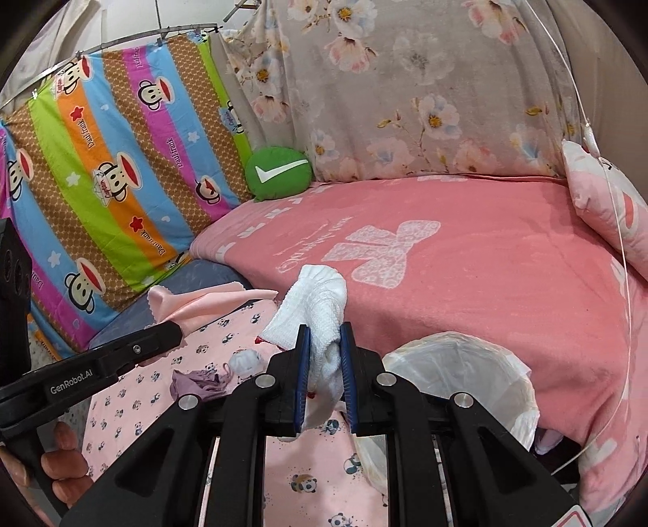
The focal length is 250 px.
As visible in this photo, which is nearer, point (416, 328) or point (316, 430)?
point (316, 430)

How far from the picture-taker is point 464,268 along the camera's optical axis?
405mm

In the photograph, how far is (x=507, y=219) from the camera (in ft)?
1.536

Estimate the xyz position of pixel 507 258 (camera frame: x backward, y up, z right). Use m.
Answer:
(-0.380, 0.027, 0.340)

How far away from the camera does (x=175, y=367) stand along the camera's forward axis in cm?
45.5

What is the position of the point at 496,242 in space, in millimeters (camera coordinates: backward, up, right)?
(-426, 62, 350)

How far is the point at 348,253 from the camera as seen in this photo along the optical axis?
22.01 inches

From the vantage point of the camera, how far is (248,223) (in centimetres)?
98.6

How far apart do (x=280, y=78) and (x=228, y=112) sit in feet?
1.040

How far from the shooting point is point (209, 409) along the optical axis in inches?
2.60

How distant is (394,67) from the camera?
618 millimetres

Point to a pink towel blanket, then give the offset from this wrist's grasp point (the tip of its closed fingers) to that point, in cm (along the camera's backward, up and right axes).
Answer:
(465, 259), offset (-29.5, 6.2, 26.4)

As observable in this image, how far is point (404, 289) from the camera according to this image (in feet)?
1.360

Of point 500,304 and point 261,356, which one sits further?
point 261,356

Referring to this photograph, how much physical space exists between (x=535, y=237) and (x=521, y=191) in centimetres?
27.6

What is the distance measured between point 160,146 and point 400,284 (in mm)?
1053

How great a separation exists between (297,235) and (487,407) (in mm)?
649

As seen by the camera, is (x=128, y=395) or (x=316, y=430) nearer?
(x=316, y=430)
